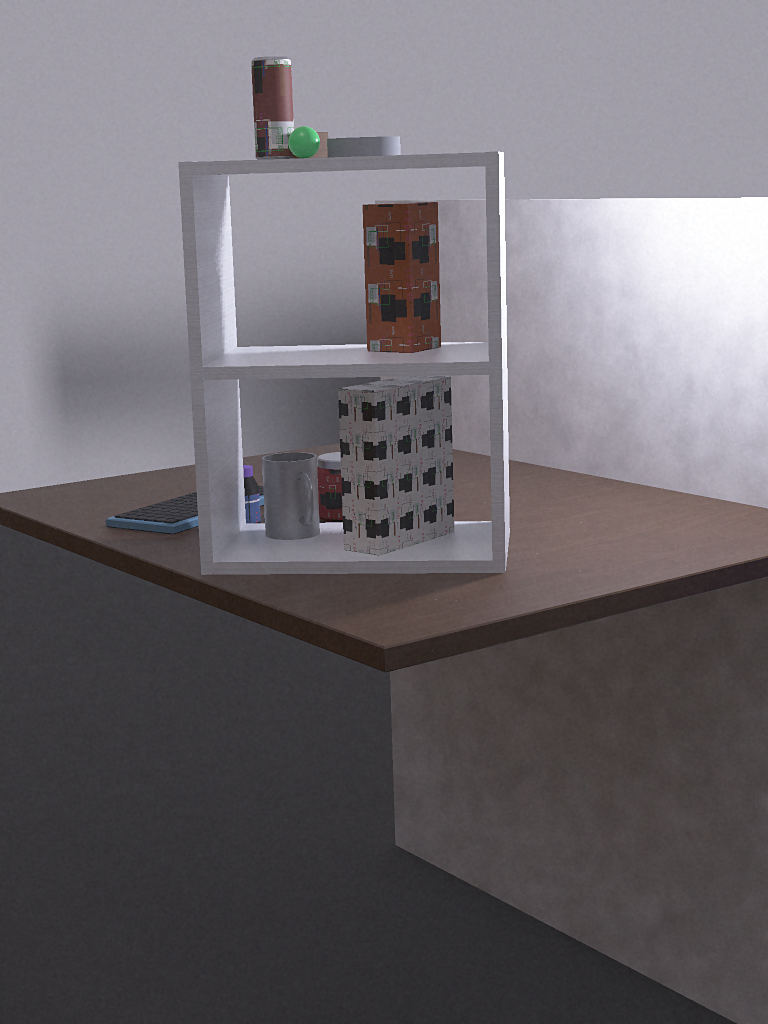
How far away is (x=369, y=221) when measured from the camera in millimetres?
2173

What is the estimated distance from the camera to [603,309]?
2.673 meters

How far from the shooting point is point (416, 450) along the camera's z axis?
219.1cm

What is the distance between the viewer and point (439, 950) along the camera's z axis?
9.658ft

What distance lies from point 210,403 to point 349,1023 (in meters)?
1.150

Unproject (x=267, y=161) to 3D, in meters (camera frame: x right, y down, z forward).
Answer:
(-0.145, -0.437, 2.032)

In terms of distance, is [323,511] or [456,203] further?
[456,203]

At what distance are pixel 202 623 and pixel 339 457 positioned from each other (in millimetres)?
2780

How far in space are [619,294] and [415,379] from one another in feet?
1.868

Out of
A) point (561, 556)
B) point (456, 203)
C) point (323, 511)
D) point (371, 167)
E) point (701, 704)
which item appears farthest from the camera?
point (456, 203)

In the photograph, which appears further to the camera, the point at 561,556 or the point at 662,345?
the point at 662,345

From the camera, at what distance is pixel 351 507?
2.169m

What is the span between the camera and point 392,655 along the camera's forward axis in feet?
5.925

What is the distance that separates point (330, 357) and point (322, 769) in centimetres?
188.4

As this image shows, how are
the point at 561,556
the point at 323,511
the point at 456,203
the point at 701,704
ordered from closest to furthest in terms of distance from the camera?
the point at 561,556, the point at 323,511, the point at 701,704, the point at 456,203

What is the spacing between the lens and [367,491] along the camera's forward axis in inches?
84.48

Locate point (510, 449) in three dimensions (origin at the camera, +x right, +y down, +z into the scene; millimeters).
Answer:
(226, -112, 2918)

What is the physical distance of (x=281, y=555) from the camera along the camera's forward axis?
85.53 inches

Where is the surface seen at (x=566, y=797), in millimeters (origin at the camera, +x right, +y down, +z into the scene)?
(328, 513, 2933)

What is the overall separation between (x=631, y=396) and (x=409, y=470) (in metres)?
0.608

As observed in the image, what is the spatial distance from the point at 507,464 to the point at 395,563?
9.64 inches

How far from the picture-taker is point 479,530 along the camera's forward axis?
228.4 centimetres
